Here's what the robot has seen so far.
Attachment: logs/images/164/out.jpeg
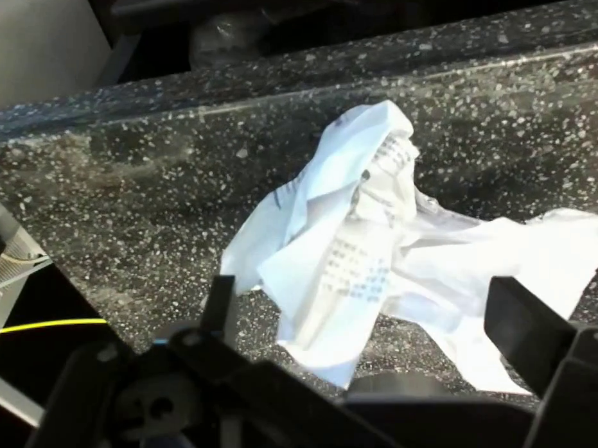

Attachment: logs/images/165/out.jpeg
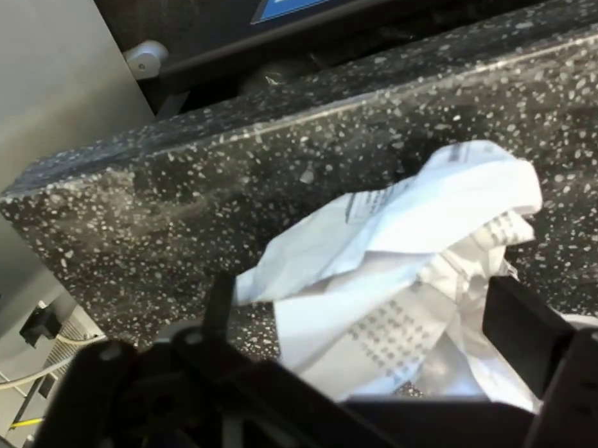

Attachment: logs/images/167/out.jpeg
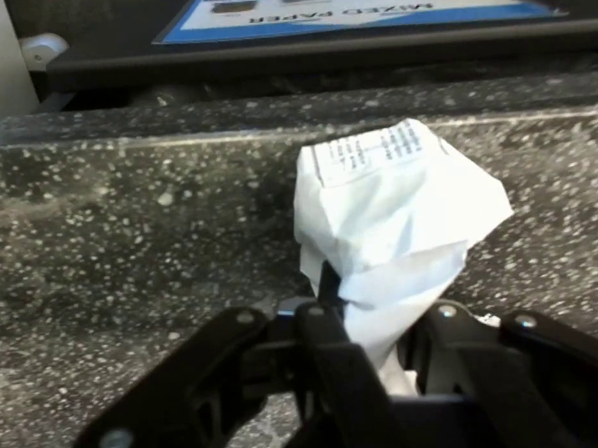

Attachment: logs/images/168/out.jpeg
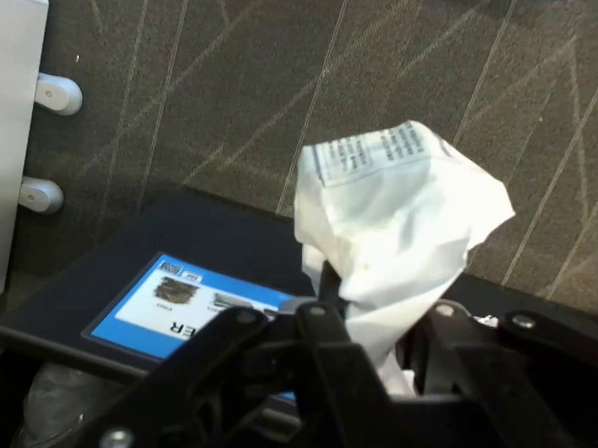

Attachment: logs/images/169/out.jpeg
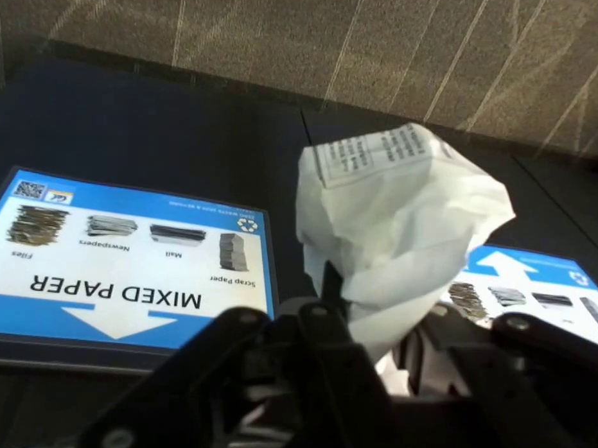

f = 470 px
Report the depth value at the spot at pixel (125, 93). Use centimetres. 73.8
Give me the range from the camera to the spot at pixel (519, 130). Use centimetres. 105.3
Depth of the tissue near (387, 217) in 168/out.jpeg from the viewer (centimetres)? 12.9
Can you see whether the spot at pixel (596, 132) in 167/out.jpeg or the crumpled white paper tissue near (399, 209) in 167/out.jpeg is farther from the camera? spot at pixel (596, 132) in 167/out.jpeg
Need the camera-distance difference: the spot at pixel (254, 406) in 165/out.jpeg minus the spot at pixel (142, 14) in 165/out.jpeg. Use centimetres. -94.4
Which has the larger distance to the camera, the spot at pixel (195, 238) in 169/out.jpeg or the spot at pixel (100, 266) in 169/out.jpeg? spot at pixel (195, 238) in 169/out.jpeg
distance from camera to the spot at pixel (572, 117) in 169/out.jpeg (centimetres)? 104.6
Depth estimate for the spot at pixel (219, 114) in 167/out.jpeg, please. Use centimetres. 16.2
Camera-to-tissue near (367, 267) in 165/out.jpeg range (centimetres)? 13.5
